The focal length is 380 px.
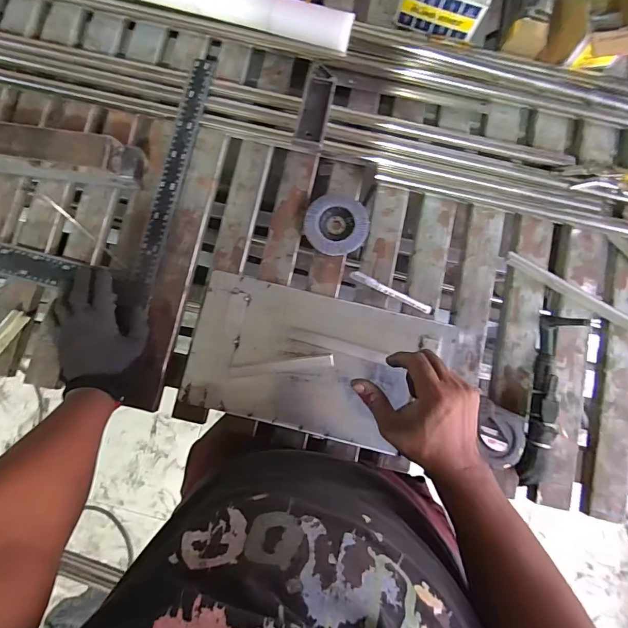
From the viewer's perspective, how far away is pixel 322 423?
0.57 m

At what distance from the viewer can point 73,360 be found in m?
0.51

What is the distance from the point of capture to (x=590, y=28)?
1.832 feet

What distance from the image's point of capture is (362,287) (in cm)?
58.8

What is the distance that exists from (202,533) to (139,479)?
1.23 m

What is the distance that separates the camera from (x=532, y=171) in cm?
60.1

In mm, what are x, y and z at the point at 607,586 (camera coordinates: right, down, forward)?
(957, 889, 1380)

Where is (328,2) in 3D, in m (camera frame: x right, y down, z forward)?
(0.024, -0.523, 0.616)

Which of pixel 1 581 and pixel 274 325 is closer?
pixel 1 581

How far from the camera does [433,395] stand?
41.3cm

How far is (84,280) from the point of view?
0.54 m

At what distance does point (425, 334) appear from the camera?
58.7cm

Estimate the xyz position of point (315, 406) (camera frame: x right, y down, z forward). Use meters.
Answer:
(0.000, 0.133, 0.569)

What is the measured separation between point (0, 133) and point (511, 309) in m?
0.78

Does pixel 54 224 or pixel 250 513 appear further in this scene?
pixel 54 224

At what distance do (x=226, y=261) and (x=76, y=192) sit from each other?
282mm

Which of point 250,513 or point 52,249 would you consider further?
point 52,249

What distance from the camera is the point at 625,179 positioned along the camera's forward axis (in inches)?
23.40

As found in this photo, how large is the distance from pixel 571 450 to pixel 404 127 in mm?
551

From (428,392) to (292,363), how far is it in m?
0.22

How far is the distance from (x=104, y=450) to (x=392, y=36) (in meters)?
1.47
